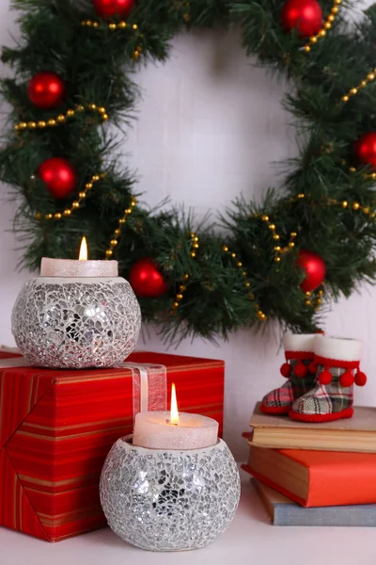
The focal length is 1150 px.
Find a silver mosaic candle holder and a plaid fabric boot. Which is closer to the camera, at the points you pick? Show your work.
Silver mosaic candle holder: at (169, 494), depth ≈ 86.6 cm
Plaid fabric boot: at (332, 381), depth ≈ 102.9 cm
Compare the depths: 86.6 < 102.9
Closer to the camera: silver mosaic candle holder
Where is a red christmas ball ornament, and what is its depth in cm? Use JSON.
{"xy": [311, 269], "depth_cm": 112.9}
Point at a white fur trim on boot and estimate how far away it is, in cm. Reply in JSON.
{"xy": [338, 347], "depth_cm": 102.5}
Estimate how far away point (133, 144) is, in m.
1.233
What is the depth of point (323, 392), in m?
1.018
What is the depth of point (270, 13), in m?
1.120
